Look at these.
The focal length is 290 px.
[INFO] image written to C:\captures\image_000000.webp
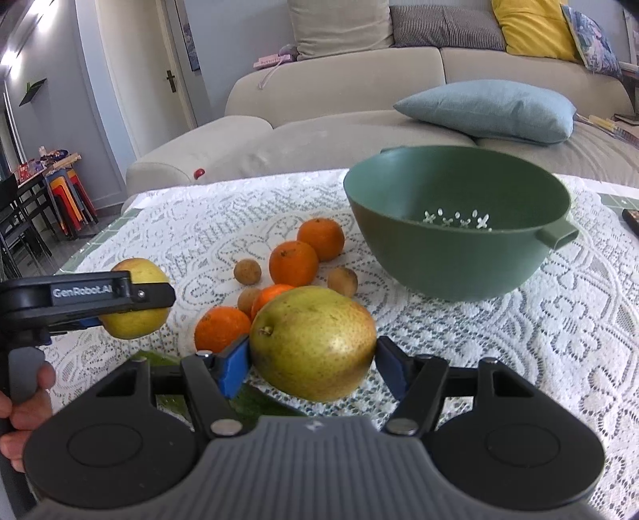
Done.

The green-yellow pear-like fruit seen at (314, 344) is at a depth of 4.6 inches.
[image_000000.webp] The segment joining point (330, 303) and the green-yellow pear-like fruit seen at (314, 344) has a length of 0.8 inches.
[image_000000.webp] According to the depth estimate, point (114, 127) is 69.7 inches from the camera.
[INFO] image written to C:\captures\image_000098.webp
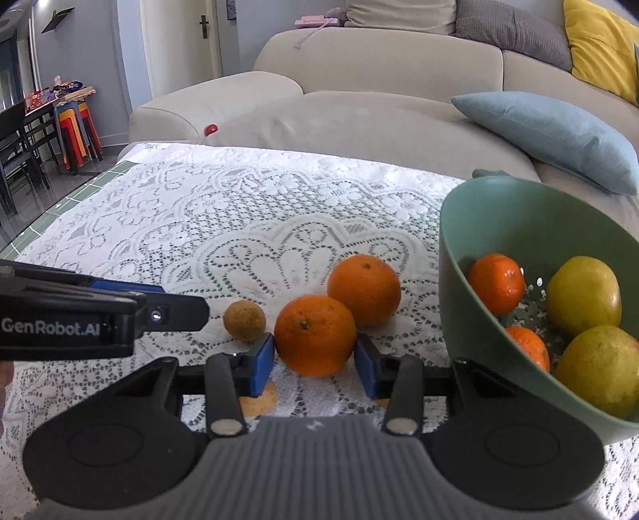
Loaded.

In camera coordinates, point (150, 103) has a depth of 26.2 inches.
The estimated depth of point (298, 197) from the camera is 12.9 inches.
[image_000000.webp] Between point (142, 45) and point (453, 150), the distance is 118.0 inches.
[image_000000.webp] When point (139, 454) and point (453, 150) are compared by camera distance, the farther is point (453, 150).
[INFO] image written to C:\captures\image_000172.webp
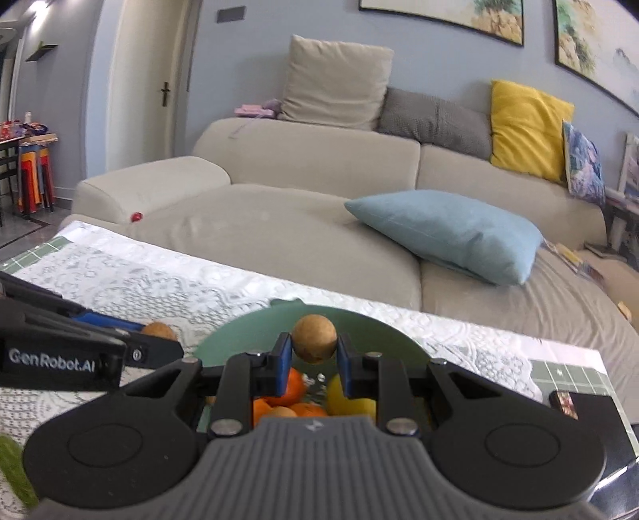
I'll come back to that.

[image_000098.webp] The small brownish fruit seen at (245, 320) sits 7.1 inches from the camera.
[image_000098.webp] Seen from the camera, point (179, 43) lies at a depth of 71.4 inches.
